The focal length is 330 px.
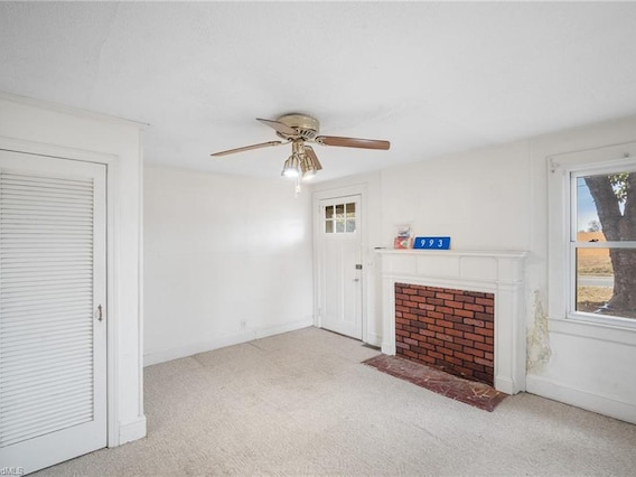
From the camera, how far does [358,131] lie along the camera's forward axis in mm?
2746

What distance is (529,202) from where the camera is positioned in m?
2.99

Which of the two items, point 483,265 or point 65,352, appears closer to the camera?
point 65,352

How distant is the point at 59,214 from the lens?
2291 mm

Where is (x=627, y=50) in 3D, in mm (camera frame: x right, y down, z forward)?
(1507, -912, 1553)

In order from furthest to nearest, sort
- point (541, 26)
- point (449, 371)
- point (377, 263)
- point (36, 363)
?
point (377, 263)
point (449, 371)
point (36, 363)
point (541, 26)

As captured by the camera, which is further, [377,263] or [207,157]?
[377,263]

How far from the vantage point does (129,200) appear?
252 cm

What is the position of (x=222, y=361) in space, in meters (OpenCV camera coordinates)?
(-1.12, 1.45, 4.00)

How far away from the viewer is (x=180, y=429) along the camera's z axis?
8.54ft

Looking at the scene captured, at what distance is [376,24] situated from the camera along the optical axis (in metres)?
1.38

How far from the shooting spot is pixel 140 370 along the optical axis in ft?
8.39

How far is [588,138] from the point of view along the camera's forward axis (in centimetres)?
265

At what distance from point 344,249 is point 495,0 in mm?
3890

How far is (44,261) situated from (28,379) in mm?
736

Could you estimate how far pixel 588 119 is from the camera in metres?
2.47

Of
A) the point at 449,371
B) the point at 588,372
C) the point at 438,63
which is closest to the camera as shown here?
the point at 438,63

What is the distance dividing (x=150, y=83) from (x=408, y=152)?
2449mm

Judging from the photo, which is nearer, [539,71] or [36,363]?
[539,71]

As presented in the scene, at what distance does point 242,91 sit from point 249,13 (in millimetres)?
713

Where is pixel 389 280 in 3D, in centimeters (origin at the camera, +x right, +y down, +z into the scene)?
(89, 52, 409)

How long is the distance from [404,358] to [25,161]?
12.6ft

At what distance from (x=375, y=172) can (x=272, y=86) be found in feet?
8.78
